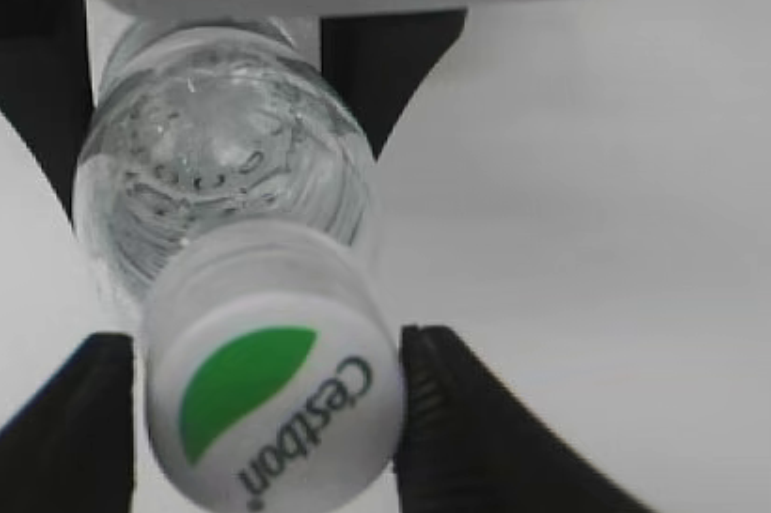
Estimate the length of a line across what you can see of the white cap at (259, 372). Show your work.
Actual size: about 2.9 cm
Edges: (147, 377), (399, 366)
Size in pixels = sqrt((399 - 147)^2 + (377 - 366)^2) = 252 px
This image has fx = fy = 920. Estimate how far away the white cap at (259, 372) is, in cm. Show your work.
Distance = focal length * actual size / size in pixels = 920 * 2.9 / 252 = 10.6 cm
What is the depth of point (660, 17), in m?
0.270
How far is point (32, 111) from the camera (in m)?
0.184
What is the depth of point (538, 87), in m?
0.274
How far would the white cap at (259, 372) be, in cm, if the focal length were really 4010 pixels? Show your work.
Distance = focal length * actual size / size in pixels = 4010 * 2.9 / 252 = 46.1 cm
